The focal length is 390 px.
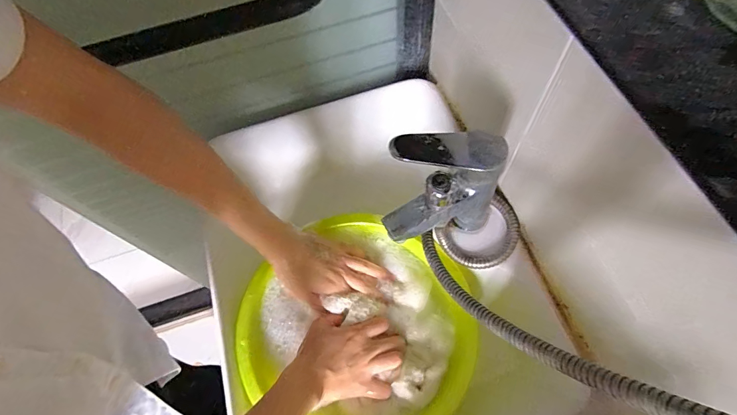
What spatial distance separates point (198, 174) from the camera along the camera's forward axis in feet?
1.23

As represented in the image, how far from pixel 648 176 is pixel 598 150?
0.05m

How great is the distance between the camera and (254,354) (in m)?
0.47

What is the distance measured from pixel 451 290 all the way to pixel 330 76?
36.5 centimetres

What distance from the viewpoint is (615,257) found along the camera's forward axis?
0.33m

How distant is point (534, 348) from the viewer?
0.27 metres

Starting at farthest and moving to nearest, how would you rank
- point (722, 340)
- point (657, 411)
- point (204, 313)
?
1. point (204, 313)
2. point (722, 340)
3. point (657, 411)

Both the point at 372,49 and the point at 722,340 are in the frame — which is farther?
the point at 372,49

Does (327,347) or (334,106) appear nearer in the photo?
(327,347)

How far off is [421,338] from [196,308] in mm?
931

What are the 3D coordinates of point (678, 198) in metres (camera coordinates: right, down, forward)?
(0.193, -0.006, 0.245)

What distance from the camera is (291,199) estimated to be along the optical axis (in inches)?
25.11

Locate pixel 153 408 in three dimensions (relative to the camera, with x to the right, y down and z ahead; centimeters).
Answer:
(-21.5, 20.0, 39.5)

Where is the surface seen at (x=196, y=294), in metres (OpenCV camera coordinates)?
(-0.537, 0.271, 1.230)

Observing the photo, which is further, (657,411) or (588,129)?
(588,129)

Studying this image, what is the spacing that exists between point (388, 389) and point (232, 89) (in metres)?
0.44

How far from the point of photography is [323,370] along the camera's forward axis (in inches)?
16.12

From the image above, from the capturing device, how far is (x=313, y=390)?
1.282 ft

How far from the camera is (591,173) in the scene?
32.1cm

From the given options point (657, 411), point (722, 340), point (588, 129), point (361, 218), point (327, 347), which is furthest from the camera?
point (361, 218)

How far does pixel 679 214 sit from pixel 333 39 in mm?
438

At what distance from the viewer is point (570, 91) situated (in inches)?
12.66

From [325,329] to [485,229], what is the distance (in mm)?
223
